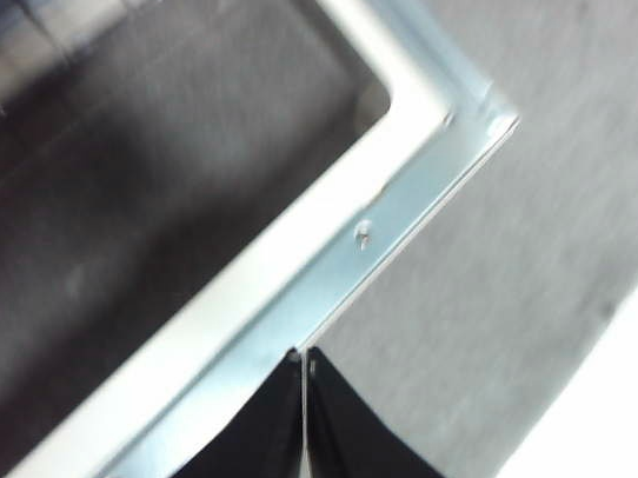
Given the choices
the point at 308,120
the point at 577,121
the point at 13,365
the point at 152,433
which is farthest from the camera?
the point at 577,121

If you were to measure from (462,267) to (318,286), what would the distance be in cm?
9.8

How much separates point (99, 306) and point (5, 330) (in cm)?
3.5

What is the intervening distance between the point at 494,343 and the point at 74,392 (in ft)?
0.63

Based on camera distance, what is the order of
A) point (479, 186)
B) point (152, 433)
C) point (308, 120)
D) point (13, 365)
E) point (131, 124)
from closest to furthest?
point (152, 433) < point (13, 365) < point (131, 124) < point (308, 120) < point (479, 186)

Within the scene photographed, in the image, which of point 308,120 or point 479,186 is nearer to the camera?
point 308,120

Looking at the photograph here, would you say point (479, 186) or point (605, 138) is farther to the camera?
point (605, 138)

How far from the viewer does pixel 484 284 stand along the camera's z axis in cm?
27.0

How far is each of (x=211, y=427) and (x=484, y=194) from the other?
0.17m

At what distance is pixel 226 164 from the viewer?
23.5cm

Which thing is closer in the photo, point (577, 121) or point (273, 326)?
point (273, 326)

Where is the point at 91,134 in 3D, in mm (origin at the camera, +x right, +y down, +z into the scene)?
(-94, -43, 219)

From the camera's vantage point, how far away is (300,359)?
114 mm

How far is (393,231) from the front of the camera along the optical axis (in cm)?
21.0

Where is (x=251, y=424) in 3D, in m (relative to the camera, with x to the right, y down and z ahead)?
(-0.011, 0.030, 0.085)

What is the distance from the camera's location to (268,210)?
23.9cm

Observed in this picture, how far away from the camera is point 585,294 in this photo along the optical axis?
0.944 ft

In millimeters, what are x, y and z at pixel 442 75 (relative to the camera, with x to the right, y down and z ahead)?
(51, -67, 223)

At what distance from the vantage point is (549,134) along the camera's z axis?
289 millimetres

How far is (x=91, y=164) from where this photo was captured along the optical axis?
0.717 ft

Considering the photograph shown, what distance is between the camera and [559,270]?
28.4 cm

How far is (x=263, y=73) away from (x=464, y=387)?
177 mm

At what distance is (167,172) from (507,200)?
6.69 inches
